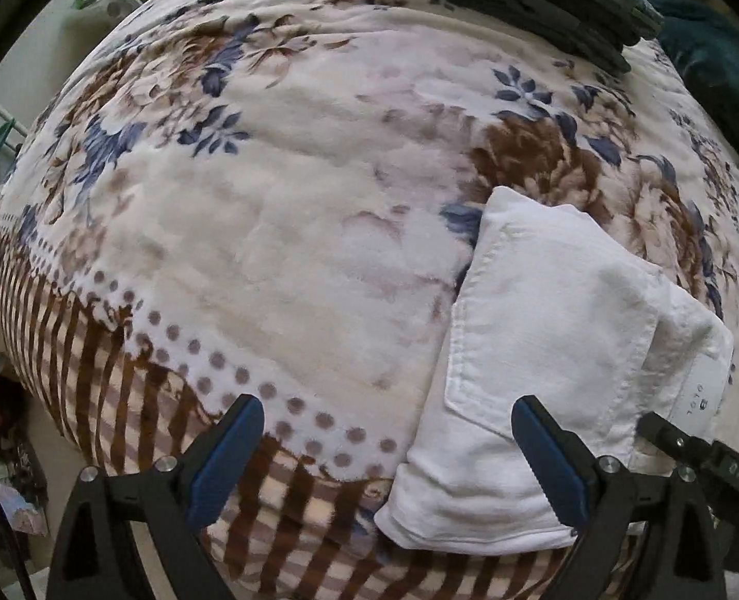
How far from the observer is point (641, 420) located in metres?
0.151

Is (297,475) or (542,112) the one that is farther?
(542,112)

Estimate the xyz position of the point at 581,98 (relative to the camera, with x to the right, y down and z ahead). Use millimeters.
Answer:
(213, -211, 220)

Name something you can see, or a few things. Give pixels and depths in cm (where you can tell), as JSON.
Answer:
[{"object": "white pants", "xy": [563, 347], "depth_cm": 14.8}, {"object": "dark green cloth", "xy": [735, 58]}, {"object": "floral blanket", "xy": [280, 245], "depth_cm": 19.1}]

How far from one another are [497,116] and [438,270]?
0.478ft

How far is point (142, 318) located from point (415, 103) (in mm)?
256

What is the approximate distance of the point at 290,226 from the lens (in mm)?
193

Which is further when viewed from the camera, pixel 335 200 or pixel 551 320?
pixel 335 200

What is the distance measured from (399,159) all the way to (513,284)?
4.42 inches

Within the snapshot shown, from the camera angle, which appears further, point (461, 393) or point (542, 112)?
point (542, 112)

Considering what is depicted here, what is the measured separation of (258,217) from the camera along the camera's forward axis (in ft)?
0.636

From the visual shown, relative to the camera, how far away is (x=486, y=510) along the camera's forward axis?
0.129 m

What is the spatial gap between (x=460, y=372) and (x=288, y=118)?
0.215m

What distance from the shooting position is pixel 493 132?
0.207 meters

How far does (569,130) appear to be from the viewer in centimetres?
21.1

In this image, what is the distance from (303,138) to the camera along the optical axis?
205mm

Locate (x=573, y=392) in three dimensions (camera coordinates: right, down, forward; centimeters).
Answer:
(11.3, 5.1, 14.4)

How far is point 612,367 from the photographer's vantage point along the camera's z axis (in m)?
0.143
